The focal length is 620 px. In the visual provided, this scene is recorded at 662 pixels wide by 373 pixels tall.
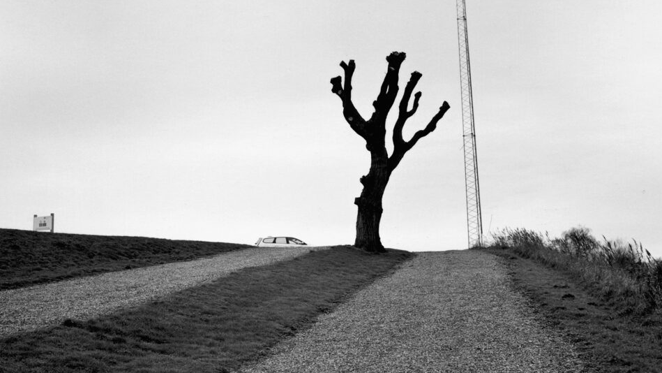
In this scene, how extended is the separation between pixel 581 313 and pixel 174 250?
19212 mm

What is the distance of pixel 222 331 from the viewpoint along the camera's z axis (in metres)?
12.3

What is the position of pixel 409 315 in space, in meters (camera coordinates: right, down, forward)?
(1.75, 2.89, 13.83)

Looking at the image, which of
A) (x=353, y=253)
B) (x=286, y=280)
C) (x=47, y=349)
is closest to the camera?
(x=47, y=349)

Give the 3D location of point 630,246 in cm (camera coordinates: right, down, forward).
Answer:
(775, 155, 1599)

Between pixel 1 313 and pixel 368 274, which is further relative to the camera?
pixel 368 274

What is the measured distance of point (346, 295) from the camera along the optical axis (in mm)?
17241

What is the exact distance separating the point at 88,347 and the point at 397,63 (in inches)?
870

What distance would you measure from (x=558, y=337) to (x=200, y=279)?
10.2m

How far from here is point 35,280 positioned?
1856cm

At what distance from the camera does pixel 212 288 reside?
16.0 meters

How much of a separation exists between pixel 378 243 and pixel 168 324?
18031mm

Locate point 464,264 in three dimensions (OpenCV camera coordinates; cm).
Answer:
(507, 294, 2333)

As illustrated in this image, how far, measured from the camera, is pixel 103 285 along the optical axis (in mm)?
17176

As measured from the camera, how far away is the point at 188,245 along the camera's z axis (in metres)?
29.3

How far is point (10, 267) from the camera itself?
2027cm

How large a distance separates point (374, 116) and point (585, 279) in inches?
592

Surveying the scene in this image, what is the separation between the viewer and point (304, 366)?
9.98m

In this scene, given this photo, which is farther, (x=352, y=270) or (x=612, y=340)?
(x=352, y=270)

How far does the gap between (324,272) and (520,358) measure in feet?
38.4

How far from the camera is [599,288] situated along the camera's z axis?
15424mm

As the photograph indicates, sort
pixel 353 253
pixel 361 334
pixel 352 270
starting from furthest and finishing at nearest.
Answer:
pixel 353 253, pixel 352 270, pixel 361 334

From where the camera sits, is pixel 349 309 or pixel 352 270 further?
pixel 352 270
